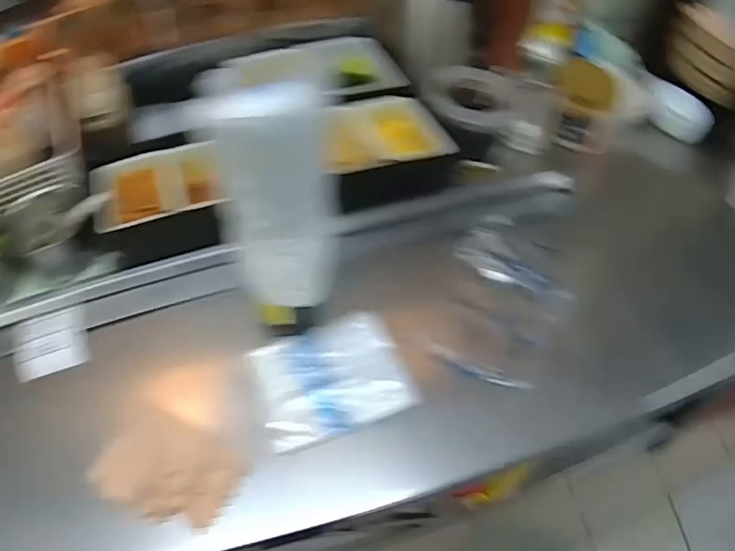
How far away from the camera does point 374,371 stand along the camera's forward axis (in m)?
0.63

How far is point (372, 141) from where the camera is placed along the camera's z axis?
2.414ft

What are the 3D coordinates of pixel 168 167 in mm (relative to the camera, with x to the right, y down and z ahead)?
(-254, -148, 714)

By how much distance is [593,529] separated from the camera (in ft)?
4.28

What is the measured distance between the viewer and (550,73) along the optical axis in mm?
870

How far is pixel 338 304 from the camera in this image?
0.68 meters

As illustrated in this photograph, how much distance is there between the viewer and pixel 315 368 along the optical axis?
630 millimetres

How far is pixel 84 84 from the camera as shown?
0.70m

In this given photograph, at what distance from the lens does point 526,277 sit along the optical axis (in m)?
0.76

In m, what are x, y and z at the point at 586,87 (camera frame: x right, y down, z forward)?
(0.364, -0.308, 0.845)

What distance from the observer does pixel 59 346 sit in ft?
2.06

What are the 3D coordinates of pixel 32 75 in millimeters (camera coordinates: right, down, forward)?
(-454, -310, 686)
